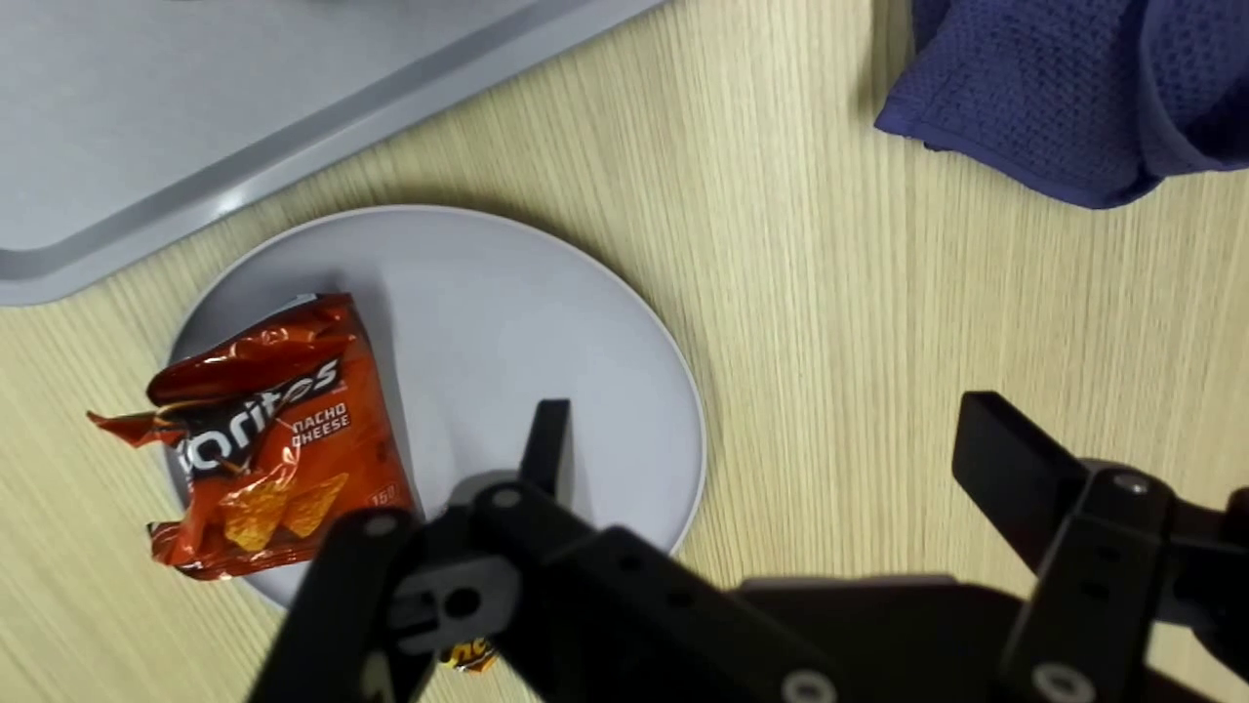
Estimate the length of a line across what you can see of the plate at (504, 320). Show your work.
Physical size ≈ 23.9 cm
Edges: (268, 242), (699, 500)
Size in the image = √((699 - 268)² + (500 - 242)²) = 502 px
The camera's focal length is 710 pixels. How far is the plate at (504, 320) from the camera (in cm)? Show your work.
Depth = focal length · physical size / size in the image = 710 · 23.9 / 502 = 33.8 cm
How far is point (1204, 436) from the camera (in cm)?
39.4
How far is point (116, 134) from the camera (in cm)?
29.3
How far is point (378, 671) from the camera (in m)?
0.084
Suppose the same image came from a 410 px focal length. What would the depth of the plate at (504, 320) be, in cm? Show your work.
Depth = focal length · physical size / size in the image = 410 · 23.9 / 502 = 19.5 cm
